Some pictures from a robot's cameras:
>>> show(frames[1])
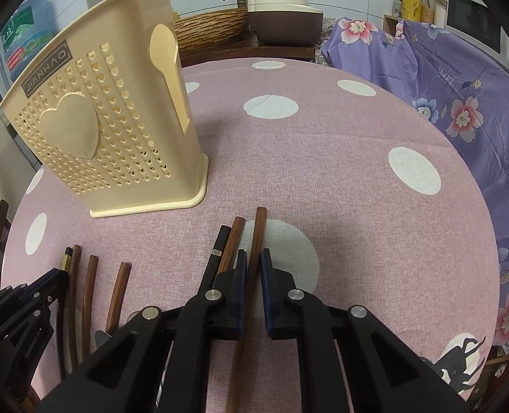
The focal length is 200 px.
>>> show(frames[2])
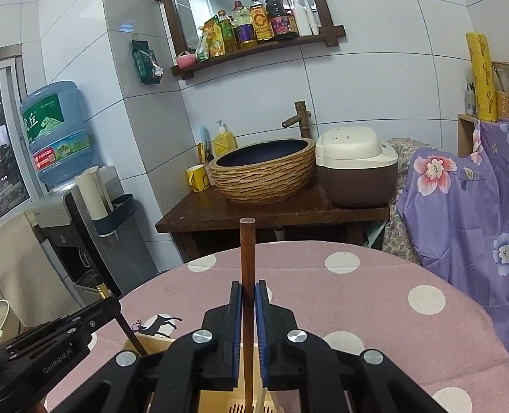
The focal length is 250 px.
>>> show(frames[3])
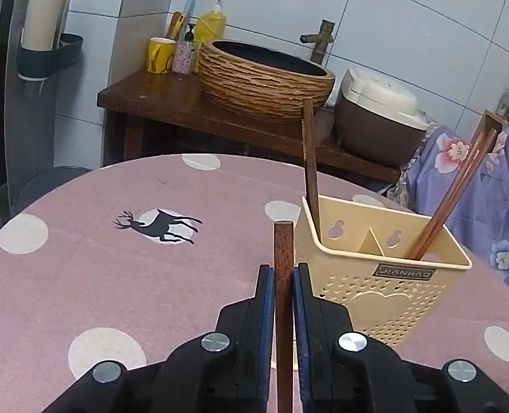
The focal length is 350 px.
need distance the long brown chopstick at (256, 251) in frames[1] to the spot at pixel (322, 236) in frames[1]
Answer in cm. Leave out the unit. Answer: 4.7
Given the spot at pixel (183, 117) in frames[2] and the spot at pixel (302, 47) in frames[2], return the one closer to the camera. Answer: spot at pixel (302, 47) in frames[2]
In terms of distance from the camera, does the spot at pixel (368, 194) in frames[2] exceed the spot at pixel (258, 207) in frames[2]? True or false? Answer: False
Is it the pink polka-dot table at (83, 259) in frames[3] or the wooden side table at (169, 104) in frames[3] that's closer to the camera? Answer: pink polka-dot table
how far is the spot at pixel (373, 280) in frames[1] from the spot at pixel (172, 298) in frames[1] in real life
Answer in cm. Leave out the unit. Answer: 13.4
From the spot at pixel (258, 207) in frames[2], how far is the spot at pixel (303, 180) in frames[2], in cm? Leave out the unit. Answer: 16.5
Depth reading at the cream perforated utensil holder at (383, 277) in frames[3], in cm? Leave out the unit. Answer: 23.8
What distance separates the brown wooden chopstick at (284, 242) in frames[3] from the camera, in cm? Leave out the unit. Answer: 11.9
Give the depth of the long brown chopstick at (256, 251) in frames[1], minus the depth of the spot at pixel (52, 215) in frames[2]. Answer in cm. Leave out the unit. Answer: -55.0
